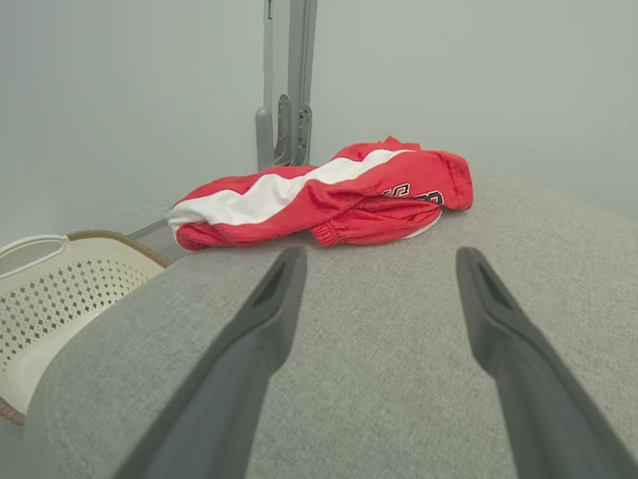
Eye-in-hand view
camera-to-point at [636, 185] minus camera-to-point at [404, 293] (cm)? Tell me briefly. by 35 centimetres
please estimate depth for the point at [355, 187]
Measure in cm. Tell me briefly. Maybe 30 centimetres.
From the camera, how far is the point at [210, 228] (cm)? Tell me briefly. Depth: 31 centimetres.
How far off is the point at [354, 131] from whoever took this picture (cm)? Answer in a sentence. It's roughly 91 centimetres from the lens.
